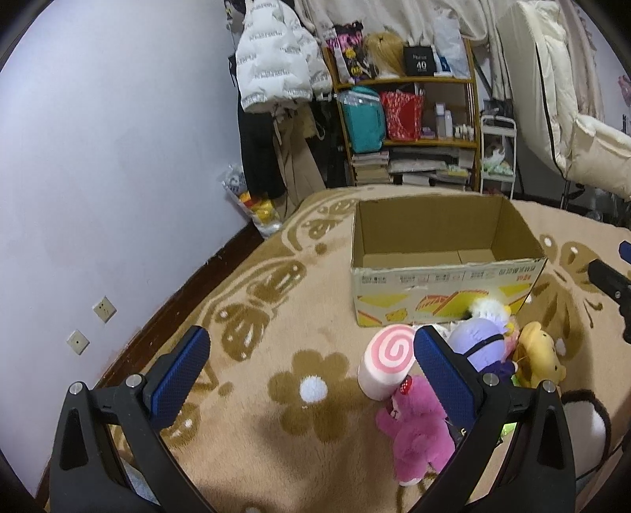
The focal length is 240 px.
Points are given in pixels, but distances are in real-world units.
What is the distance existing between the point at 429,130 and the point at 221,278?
1.37 m

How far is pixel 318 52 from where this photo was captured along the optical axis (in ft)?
2.62

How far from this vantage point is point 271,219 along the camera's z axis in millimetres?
1276

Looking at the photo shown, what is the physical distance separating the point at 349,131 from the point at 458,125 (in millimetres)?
571

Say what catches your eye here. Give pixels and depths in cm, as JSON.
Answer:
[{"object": "blanket", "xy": [276, 316], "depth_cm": 35.6}, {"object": "pink bear", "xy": [418, 430], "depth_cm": 15.8}, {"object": "swirl roll", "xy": [389, 365], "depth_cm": 20.7}]

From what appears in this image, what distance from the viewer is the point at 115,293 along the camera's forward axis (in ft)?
2.54

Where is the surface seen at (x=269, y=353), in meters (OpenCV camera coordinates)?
(-0.056, 0.127, 0.303)

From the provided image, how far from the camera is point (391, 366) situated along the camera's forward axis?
0.21 m

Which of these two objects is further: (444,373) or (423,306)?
(423,306)

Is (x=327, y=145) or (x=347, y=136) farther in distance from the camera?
(x=327, y=145)

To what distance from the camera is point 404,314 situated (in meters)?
0.27

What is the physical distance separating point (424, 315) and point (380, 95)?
3.531ft

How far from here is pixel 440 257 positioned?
1.189 ft

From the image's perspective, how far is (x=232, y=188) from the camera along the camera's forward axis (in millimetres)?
1141

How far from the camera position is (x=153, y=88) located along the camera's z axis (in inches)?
28.49

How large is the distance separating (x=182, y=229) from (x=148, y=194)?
24.9 cm

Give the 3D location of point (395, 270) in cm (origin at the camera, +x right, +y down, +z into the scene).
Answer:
(8.0, 1.2, 22.5)

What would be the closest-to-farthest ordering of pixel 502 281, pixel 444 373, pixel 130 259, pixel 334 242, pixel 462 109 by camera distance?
1. pixel 444 373
2. pixel 502 281
3. pixel 334 242
4. pixel 130 259
5. pixel 462 109
